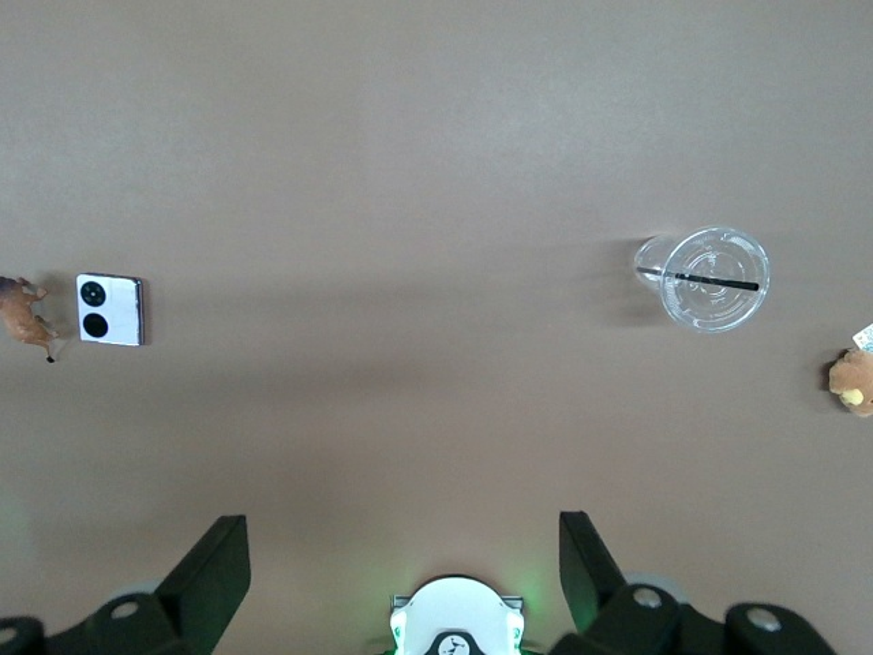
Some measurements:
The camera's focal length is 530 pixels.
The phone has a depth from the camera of 0.64 metres.
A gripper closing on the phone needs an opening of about 0.08 metres.
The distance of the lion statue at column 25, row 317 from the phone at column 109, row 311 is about 0.10 metres.
